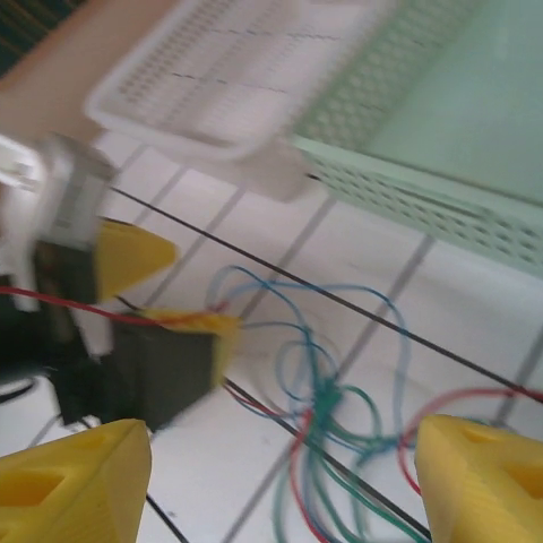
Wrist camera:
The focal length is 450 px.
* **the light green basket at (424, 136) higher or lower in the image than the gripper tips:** Higher.
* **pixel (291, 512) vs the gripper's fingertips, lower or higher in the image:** Lower.
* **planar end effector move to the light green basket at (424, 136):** Right 13 cm, up 1 cm.
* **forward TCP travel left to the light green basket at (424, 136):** 34 cm.
